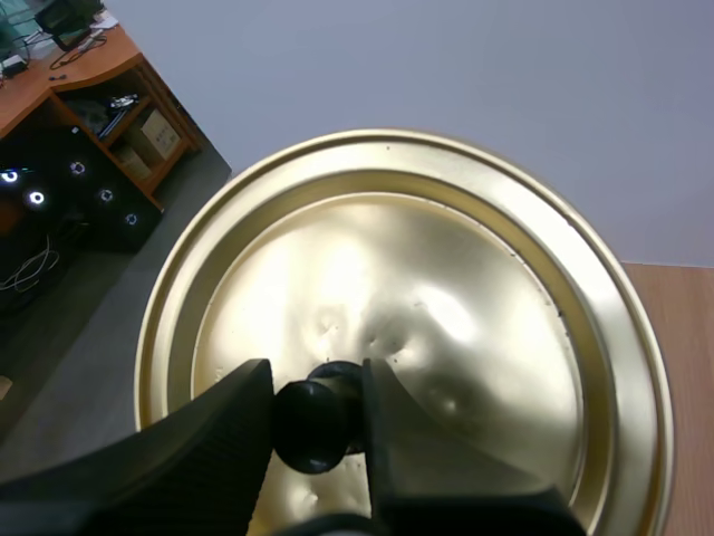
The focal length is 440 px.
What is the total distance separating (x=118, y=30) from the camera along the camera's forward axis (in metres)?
1.886

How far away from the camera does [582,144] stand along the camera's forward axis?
37.6 centimetres

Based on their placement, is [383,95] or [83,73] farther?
[83,73]

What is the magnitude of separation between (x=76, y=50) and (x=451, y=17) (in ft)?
7.184

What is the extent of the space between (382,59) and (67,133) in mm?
1896

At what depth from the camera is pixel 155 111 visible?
216.6 cm

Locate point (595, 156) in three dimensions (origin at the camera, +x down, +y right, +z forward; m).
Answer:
(-0.098, 0.204, 0.382)

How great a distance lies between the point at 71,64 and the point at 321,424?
7.361ft

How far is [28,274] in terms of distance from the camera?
205.9 cm

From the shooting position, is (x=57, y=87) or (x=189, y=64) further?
(x=57, y=87)

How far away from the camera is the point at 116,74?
161.6cm

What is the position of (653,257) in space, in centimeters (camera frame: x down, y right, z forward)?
(-1.1, 31.4, 46.8)

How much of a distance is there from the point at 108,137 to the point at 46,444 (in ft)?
4.262

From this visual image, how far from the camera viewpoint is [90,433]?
1.478 m

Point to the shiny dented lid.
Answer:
[446,314]

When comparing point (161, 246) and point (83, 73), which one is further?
point (161, 246)

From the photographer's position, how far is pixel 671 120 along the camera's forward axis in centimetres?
33.4

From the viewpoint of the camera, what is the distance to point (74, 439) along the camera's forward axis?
1.487 meters
